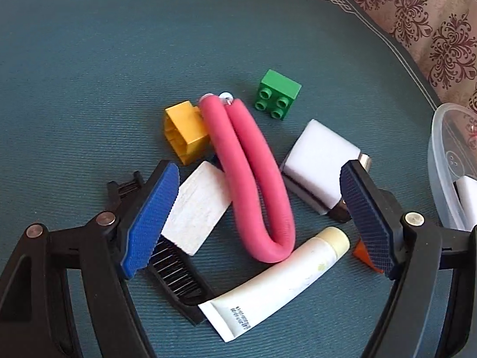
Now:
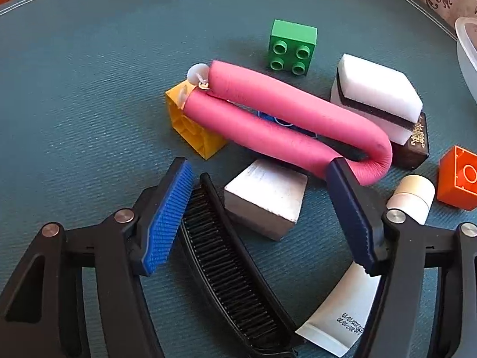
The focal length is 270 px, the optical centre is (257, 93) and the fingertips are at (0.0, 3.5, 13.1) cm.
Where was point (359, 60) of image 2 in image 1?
[319, 131]
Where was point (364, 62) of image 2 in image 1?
[323, 134]
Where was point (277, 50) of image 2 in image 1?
[262, 95]
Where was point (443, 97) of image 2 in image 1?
[400, 173]
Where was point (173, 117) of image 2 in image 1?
[167, 127]
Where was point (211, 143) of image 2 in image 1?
[191, 154]
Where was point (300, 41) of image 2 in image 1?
[282, 93]
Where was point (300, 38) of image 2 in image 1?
[283, 91]
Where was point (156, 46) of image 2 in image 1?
[171, 60]
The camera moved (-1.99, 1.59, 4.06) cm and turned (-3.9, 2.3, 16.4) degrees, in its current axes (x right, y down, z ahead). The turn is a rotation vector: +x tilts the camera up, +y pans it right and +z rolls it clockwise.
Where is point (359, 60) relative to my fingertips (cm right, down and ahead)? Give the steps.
Same point in image 1: (319, 131)
Lens distortion: too large to triangulate
Depth by eye ≈ 17.2 cm
Right of the camera ≈ 6.8 cm
Down from the camera ≈ -2.2 cm
Offset = (right, down, depth) − fingertips = (6.8, -2.2, 17.2) − (0.0, 3.5, 13.1) = (6.8, -5.7, 4.1) cm
Would closing now pinch that exact spot? no
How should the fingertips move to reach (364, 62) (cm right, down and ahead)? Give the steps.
Same point in image 1: (323, 134)
Lens distortion: too large to triangulate
Depth by eye ≈ 17.1 cm
Right of the camera ≈ 7.2 cm
Down from the camera ≈ -2.1 cm
Offset = (right, down, depth) − fingertips = (7.2, -2.1, 17.1) − (0.0, 3.5, 13.1) = (7.2, -5.6, 4.0) cm
Would closing now pinch that exact spot? no
